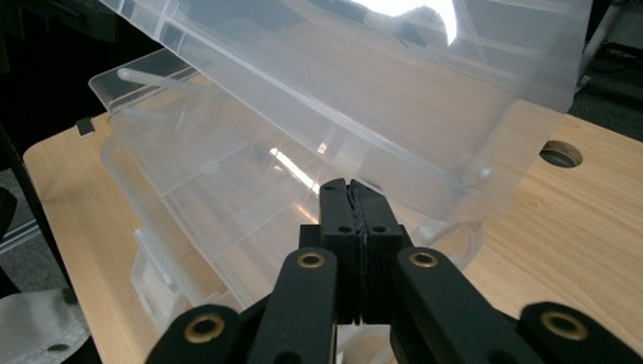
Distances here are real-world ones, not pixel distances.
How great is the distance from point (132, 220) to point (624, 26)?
176.9 cm

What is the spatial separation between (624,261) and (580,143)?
0.167 metres

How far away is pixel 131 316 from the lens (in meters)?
0.310

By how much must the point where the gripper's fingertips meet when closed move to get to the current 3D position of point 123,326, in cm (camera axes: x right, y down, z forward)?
(-19.3, 12.8, 19.2)

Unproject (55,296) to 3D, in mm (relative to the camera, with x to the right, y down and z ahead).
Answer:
(-307, 132, 379)

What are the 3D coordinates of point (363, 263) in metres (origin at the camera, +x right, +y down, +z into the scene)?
(0.011, 0.020, 0.083)

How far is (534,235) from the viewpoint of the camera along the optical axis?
0.334 meters

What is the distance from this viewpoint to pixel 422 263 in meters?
0.071

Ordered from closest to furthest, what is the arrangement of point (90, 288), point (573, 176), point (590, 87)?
point (90, 288) < point (573, 176) < point (590, 87)

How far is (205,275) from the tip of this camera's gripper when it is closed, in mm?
261

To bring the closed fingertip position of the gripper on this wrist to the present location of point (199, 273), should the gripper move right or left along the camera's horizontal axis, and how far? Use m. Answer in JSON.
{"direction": "left", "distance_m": 0.129}

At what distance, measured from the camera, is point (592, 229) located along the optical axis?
333 millimetres

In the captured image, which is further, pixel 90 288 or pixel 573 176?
pixel 573 176

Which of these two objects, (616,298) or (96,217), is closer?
(616,298)

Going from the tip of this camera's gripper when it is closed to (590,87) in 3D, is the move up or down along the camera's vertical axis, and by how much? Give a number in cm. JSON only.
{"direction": "up", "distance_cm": 45.0}

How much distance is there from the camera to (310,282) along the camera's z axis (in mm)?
64

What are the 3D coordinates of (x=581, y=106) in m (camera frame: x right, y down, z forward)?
(1.146, -0.331, 1.438)

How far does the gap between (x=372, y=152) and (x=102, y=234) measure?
15.16 inches

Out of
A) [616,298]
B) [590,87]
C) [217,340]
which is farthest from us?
[590,87]

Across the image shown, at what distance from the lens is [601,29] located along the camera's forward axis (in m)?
1.288

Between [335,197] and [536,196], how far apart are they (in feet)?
1.150

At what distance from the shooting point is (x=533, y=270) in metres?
0.309

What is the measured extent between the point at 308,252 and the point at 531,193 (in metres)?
0.380

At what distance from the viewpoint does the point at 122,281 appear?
336 mm

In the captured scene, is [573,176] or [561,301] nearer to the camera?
[561,301]

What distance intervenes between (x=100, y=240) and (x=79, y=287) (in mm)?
57

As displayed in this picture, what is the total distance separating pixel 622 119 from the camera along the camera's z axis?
1370 millimetres
